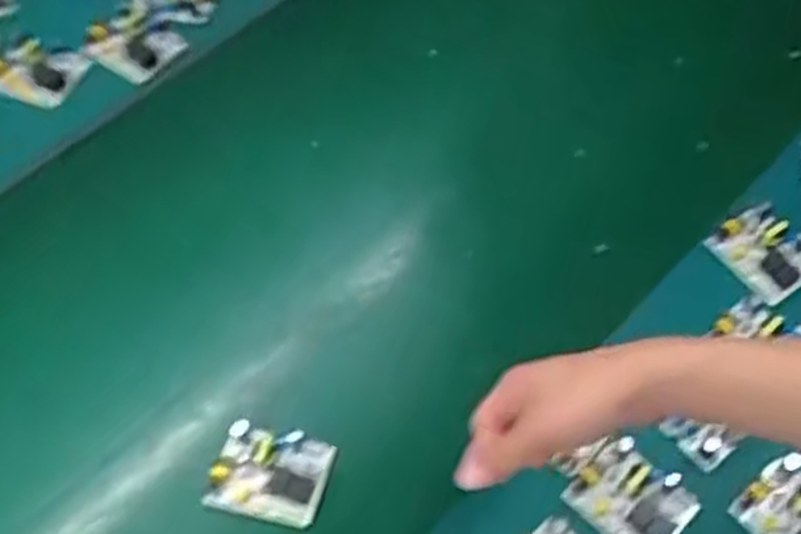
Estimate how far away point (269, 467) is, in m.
0.705
